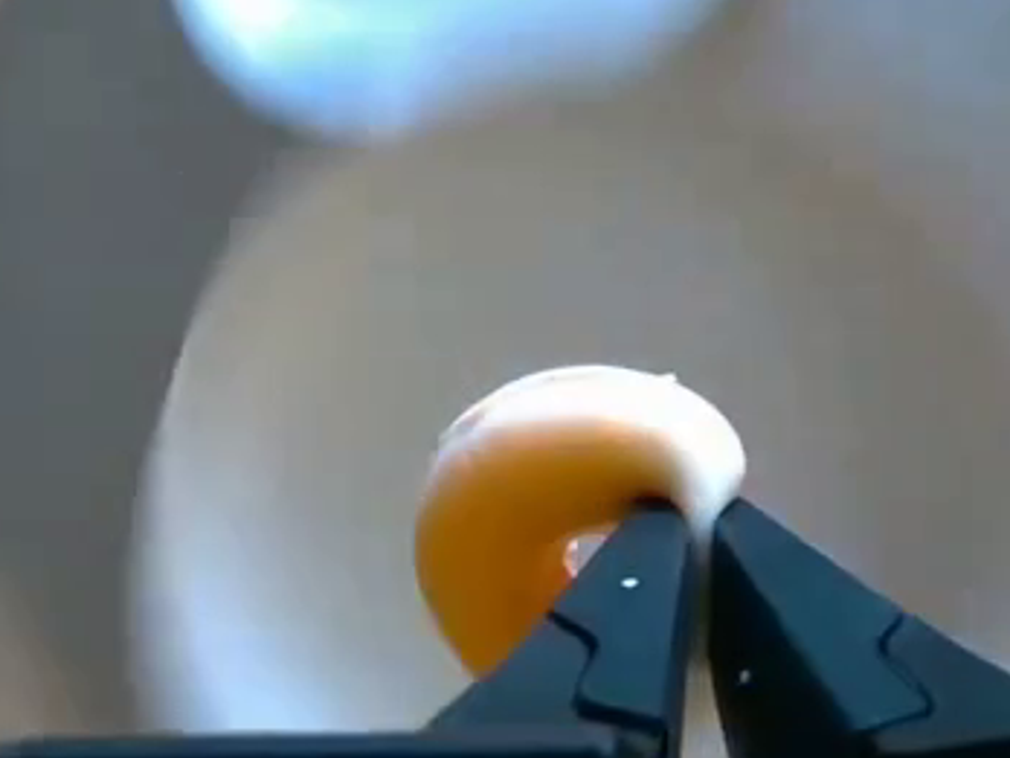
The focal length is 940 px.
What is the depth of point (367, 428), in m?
0.244
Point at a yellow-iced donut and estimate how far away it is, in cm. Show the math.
Pixel: (590, 439)
Opposite edges: (418, 576), (704, 400)
Size in pixels = √((704 - 418)² + (576 - 400)²) = 336 px
Real size ≈ 4.1 cm
Depth = focal length × real size / size in pixels = 940 × 4.1 / 336 = 11.5 cm
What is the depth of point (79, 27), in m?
0.339
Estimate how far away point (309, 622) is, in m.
0.230
